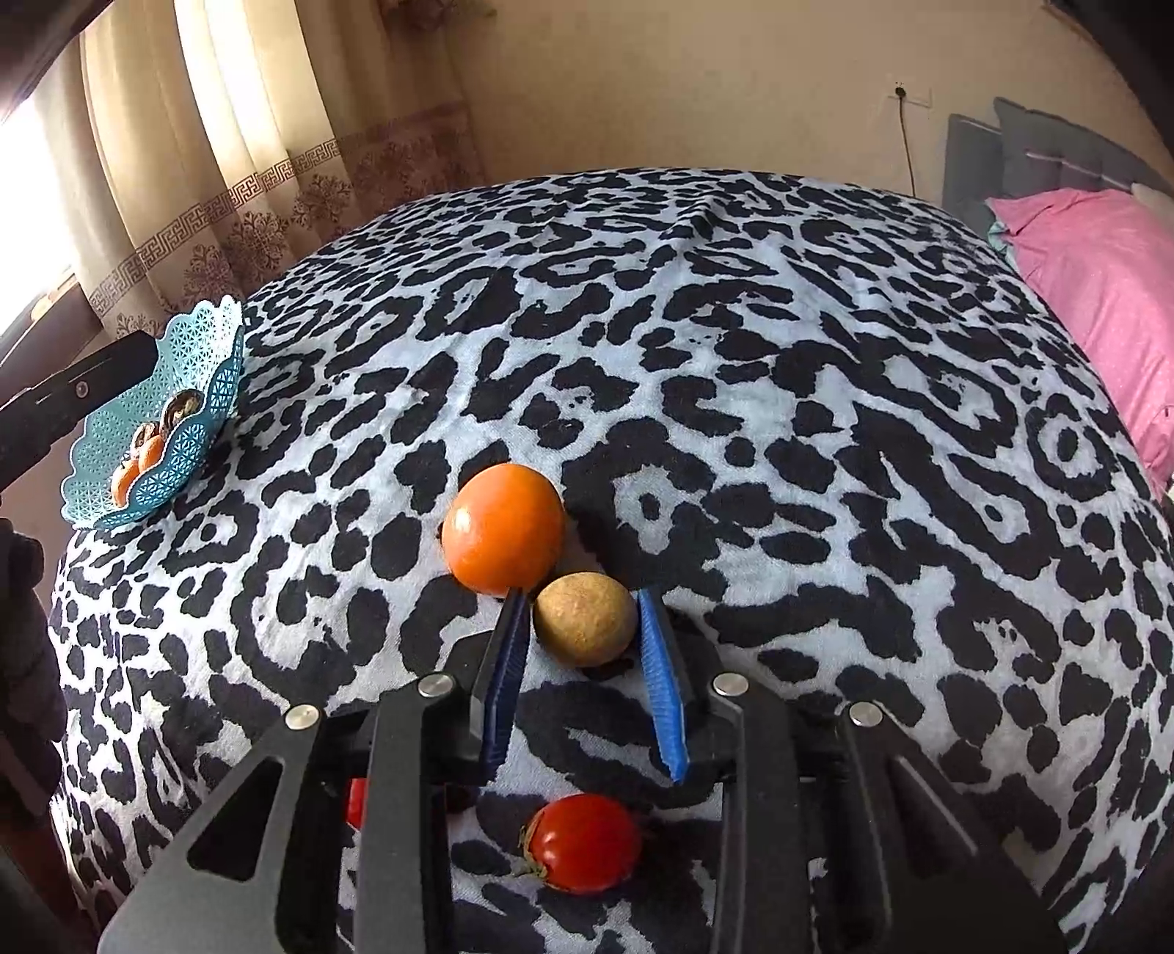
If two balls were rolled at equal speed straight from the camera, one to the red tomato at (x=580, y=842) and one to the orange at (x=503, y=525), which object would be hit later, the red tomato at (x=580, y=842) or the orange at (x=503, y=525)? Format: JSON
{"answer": "the orange"}
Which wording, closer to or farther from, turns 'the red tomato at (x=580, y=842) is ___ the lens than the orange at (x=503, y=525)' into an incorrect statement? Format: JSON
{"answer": "farther from"}
